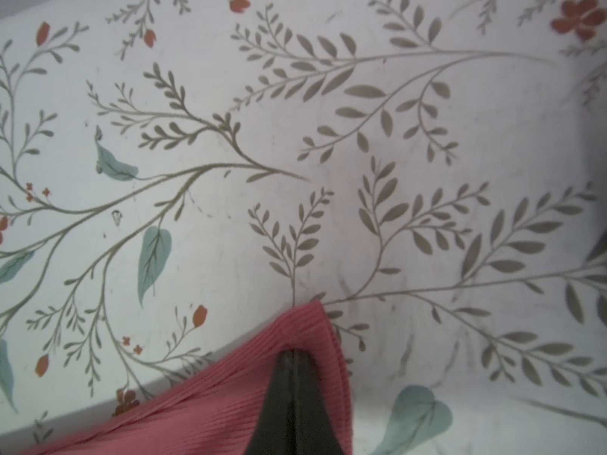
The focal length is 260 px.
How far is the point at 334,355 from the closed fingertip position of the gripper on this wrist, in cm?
1.7

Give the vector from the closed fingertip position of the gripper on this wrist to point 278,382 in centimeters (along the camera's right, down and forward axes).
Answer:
(-0.3, -0.5, -1.9)

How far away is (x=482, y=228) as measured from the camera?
0.092 metres

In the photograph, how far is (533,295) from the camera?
3.53 inches

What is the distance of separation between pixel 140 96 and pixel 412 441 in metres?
0.172

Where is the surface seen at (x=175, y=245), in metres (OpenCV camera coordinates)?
(-0.056, 0.007, 0.108)

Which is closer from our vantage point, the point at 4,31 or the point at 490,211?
the point at 490,211

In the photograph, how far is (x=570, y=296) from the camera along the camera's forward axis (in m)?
0.088

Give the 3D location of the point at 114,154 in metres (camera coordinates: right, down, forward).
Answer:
(-0.087, -0.031, 0.113)

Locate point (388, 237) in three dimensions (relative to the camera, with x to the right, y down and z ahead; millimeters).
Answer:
(31, 3, 96)

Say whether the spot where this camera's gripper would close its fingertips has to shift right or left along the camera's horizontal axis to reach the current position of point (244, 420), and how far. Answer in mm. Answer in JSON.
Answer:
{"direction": "left", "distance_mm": 20}

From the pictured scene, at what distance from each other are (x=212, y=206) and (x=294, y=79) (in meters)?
0.059

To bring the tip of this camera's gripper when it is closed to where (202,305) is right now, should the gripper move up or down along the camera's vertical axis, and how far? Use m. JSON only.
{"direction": "up", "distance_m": 0.018}

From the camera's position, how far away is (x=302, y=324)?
99 mm

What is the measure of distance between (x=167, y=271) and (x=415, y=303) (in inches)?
3.97

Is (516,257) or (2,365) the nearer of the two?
(516,257)

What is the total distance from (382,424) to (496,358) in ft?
0.148

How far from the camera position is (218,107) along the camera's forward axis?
0.349 feet

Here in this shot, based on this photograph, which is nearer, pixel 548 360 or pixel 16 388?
pixel 548 360

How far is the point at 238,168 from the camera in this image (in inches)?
4.13

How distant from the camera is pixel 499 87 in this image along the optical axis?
0.301 ft

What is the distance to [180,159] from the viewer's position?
108 mm

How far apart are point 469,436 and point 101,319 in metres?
0.153

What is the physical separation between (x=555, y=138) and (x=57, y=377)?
0.223 m

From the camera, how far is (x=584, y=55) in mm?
88
